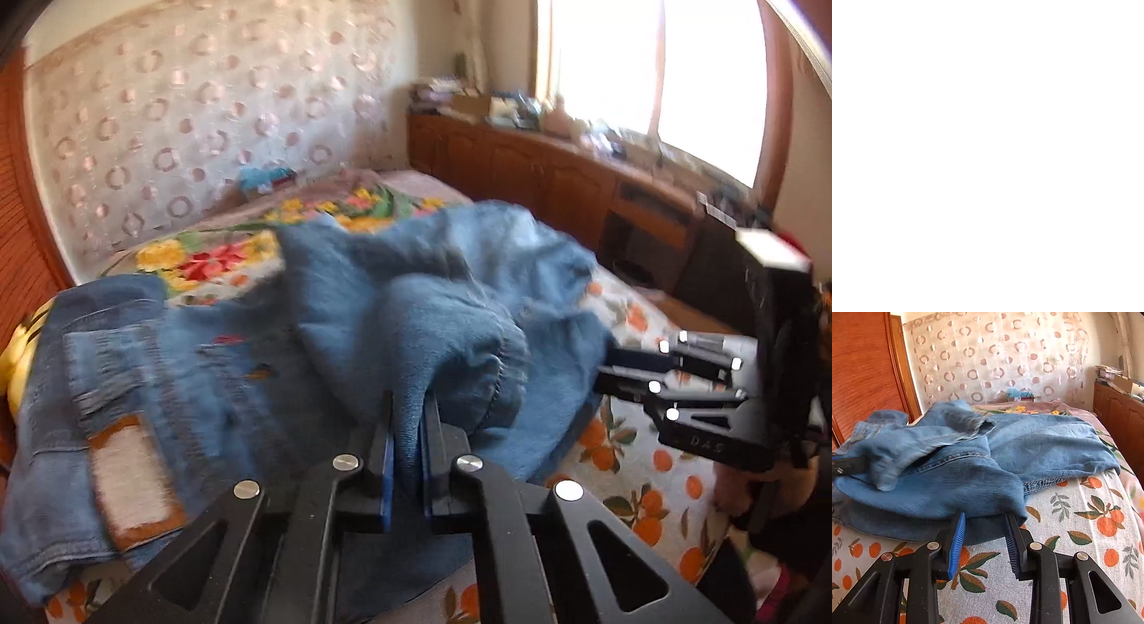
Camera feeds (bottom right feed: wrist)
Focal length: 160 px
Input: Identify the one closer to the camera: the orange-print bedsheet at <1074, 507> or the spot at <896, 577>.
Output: The spot at <896, 577>.
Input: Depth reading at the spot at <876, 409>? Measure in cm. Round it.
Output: 89 cm.
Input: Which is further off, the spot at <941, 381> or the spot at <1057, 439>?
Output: The spot at <941, 381>.
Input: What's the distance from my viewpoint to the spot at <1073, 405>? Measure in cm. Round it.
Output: 170 cm.
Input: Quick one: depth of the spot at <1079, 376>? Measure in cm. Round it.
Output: 147 cm.
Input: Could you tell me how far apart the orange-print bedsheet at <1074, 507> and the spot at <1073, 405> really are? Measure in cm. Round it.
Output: 198 cm.
